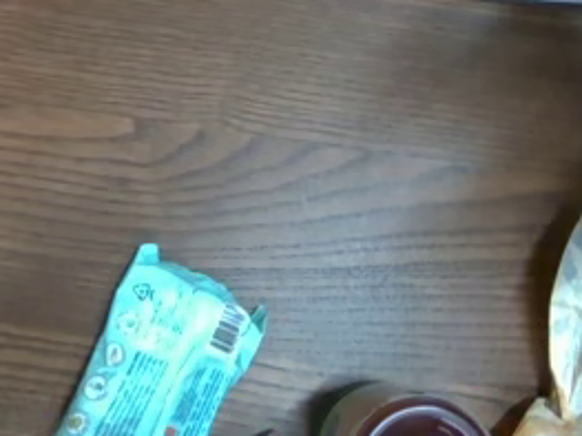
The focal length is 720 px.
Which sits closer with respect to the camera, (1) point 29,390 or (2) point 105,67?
(1) point 29,390

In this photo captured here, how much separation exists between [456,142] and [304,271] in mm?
114

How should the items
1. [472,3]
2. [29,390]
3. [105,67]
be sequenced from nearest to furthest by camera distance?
[29,390] < [105,67] < [472,3]

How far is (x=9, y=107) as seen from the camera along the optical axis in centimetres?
38.8

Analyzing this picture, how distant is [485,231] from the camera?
1.365ft

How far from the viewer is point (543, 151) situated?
1.405 feet

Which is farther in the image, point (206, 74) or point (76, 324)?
point (206, 74)

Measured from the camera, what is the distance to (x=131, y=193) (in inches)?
15.37

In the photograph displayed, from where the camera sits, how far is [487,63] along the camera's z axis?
433 mm

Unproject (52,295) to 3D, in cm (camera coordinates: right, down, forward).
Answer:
(-12.9, 4.2, 37.5)

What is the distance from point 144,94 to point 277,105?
7.5 cm

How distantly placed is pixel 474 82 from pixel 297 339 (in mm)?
178

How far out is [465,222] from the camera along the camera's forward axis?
41.5 cm

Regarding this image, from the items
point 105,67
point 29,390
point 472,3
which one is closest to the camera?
point 29,390

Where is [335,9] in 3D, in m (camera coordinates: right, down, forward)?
(0.024, -0.121, 0.425)

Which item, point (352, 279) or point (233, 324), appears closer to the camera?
point (233, 324)

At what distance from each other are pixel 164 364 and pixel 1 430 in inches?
3.80

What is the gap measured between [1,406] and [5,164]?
13.1cm

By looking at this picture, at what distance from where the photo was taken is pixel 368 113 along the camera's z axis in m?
0.418

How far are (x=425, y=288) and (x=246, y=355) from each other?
0.107m

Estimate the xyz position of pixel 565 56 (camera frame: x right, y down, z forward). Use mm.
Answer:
(155, -93, 440)

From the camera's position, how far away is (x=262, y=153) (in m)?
0.405

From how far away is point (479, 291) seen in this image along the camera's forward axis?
41.0cm
